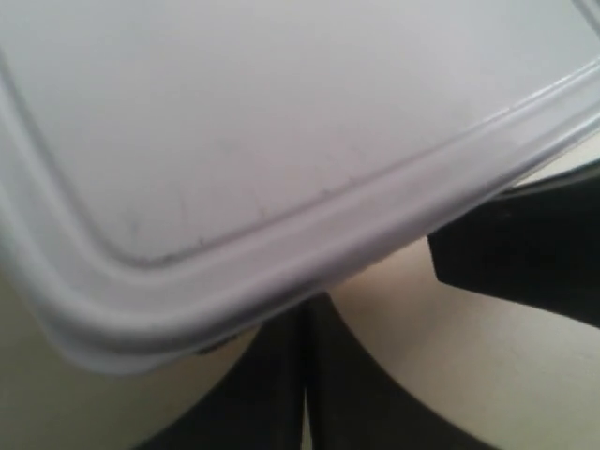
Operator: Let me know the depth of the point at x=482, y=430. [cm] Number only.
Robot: 15.5
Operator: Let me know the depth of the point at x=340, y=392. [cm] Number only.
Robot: 7.3
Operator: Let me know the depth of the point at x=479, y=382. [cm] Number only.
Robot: 16.0
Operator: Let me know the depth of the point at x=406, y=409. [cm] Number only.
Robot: 6.8
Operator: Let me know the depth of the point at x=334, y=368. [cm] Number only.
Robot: 8.0
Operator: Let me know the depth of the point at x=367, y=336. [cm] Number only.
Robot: 15.6
